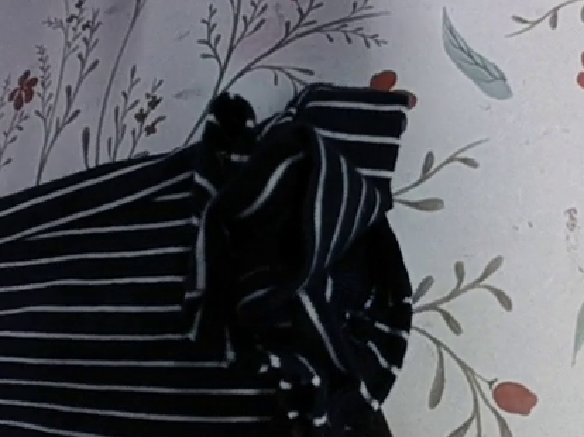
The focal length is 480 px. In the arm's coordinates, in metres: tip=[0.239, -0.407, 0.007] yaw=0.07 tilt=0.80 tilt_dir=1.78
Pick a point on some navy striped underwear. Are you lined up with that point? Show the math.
Navy striped underwear: pixel (103, 337)
Going straight down, the gripper lands at: (333, 401)
Gap right in the image ~ -0.057 m
Gap up in the image ~ 0.012 m
Image right, in the arm's axes = (cos(yaw), sin(yaw)) = (cos(0.07), sin(0.07)) = (0.998, 0.070)
Image up, in the arm's axes = (-sin(yaw), cos(yaw)) = (-0.070, 0.998)
Move = gap right * image right + gap up * image up = -0.057 * (0.998, 0.070) + 0.012 * (-0.070, 0.998) = (-0.058, 0.008) m
Goal = tip + move = (0.239, -0.407) + (-0.058, 0.008) = (0.181, -0.399) m
Distance to move = sqrt((-0.058)**2 + 0.008**2) = 0.059 m
Lined up (within 0.02 m)? 0.059 >= 0.02, so no
